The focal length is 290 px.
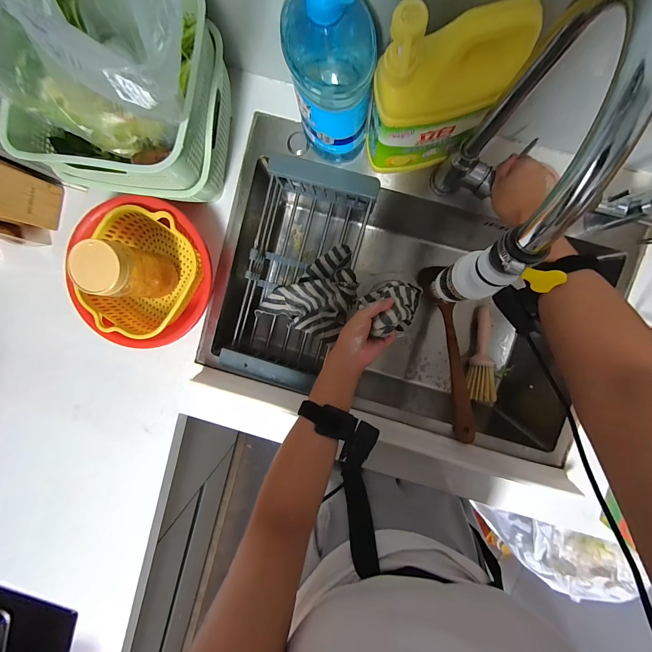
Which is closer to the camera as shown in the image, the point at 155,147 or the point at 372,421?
the point at 155,147

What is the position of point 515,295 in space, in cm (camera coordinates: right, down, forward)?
(24.3, -3.9, 37.1)

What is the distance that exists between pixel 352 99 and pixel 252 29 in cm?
19.6

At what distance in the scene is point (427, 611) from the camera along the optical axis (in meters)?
0.215

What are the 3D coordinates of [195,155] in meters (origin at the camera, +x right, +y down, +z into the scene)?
(-0.167, -0.219, 0.373)

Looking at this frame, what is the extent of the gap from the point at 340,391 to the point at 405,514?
206 millimetres

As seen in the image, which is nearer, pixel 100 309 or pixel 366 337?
pixel 366 337

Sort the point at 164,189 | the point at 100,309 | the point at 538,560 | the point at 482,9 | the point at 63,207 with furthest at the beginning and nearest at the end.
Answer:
the point at 538,560
the point at 63,207
the point at 100,309
the point at 164,189
the point at 482,9

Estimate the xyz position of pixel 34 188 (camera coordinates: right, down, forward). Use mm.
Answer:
(-469, -222, 467)

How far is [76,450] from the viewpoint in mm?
593

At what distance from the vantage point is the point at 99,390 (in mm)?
557

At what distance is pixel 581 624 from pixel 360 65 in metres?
1.416

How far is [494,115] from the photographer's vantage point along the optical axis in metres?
0.317

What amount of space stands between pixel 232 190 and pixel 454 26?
1.215 ft

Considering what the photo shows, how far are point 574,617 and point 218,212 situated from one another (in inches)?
55.66

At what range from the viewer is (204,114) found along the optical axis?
0.369 metres

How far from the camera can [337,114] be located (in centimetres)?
37.0

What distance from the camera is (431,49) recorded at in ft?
0.894

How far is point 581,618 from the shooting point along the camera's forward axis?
2.697 feet

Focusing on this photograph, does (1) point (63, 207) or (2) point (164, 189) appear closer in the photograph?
(2) point (164, 189)

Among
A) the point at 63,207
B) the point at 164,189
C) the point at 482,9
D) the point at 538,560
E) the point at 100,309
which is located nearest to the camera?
the point at 482,9

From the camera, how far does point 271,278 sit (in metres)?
0.589

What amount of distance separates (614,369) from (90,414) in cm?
79.1
